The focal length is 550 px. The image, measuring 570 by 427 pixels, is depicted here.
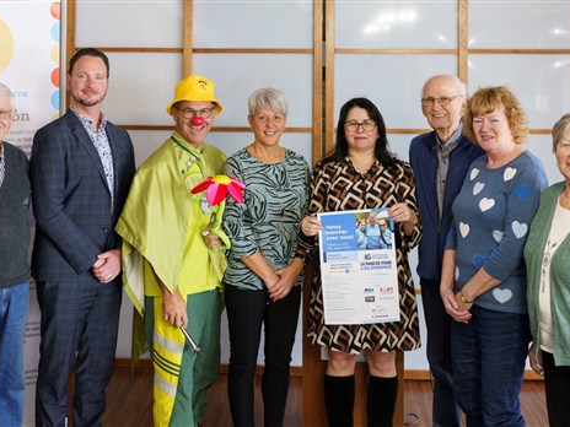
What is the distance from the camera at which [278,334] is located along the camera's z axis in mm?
2252

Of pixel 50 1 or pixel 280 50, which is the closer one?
pixel 50 1

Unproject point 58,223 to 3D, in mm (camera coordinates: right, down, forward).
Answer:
(-900, 41, 2148)

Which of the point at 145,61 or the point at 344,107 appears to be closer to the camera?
the point at 344,107

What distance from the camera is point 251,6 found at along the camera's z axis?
3.46m

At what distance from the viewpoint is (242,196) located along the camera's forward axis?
2128 millimetres

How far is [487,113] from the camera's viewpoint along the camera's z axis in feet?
6.29

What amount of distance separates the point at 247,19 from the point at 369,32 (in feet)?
2.54

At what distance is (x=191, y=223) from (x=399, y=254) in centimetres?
86

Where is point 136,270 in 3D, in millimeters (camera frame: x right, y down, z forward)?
(-621, 240, 2278)

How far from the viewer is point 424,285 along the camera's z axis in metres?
2.39

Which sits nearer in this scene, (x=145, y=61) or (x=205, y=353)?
(x=205, y=353)

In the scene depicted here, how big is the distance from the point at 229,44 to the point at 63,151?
1627 mm

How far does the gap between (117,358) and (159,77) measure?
1.87m

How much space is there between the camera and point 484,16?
3461 millimetres

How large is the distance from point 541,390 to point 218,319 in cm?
220

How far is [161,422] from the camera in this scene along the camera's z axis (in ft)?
7.32

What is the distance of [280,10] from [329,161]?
64.3 inches

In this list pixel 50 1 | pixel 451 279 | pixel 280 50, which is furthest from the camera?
pixel 280 50

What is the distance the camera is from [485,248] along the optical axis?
6.30 ft

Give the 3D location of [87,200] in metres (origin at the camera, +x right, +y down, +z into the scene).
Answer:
(-0.81, -0.05, 2.21)

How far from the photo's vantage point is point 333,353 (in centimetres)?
226

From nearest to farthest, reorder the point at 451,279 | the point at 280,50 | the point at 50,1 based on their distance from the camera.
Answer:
the point at 451,279, the point at 50,1, the point at 280,50
